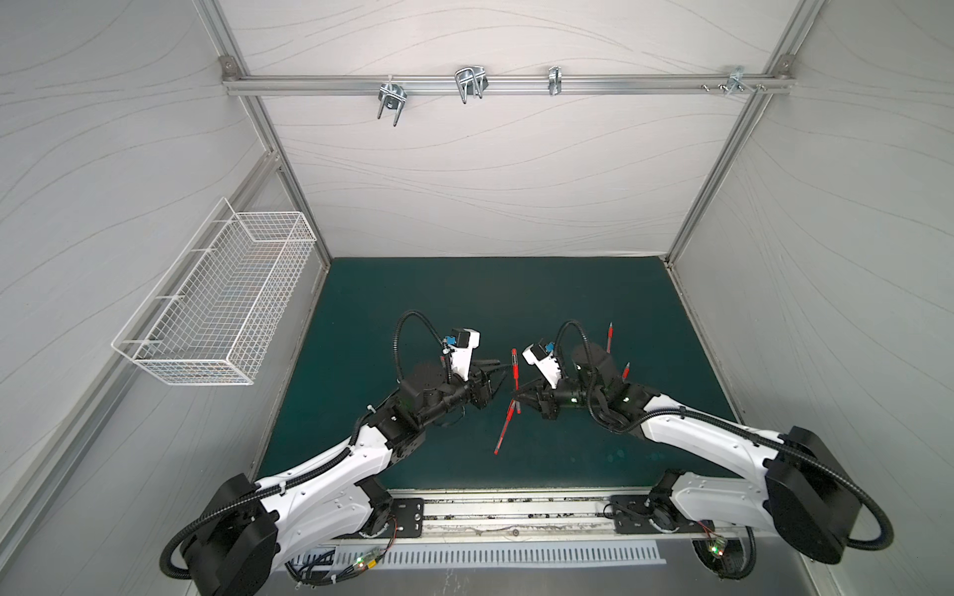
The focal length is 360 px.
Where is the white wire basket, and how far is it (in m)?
(217, 313), 0.700 m
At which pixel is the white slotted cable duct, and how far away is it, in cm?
(339, 557), 71.1 cm
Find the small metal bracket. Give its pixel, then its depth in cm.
(555, 87), 79.7 cm
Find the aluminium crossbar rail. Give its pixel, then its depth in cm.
(232, 84), 78.7 cm
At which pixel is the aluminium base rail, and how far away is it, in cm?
(451, 517), 76.5 cm
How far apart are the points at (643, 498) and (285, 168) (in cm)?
118.3
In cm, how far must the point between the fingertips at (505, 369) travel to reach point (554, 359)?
10.5
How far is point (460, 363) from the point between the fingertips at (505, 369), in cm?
11.7
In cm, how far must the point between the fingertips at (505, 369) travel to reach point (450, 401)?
14.5
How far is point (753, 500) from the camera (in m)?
0.504
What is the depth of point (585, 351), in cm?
60.5
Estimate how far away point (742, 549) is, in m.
0.724
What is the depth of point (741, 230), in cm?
93.3
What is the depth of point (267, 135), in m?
0.906
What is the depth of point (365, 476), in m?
0.549
